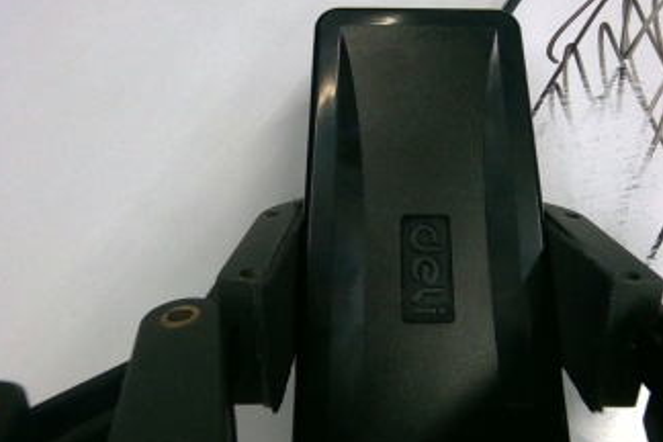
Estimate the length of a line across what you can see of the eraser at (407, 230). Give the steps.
Physical size ≈ 4.3 cm
Endpoints: (307, 230), (541, 230)
Size in the image = 541 − 307 = 234 px
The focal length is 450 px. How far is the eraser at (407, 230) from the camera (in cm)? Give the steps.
Distance = focal length × physical size ÷ size in the image = 450 × 4.3 ÷ 234 = 8.3 cm
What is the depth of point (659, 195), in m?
0.12
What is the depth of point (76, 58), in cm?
16.3
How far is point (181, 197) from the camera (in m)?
0.14
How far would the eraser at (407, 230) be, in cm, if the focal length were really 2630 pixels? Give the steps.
Distance = focal length × physical size ÷ size in the image = 2630 × 4.3 ÷ 234 = 48.3 cm
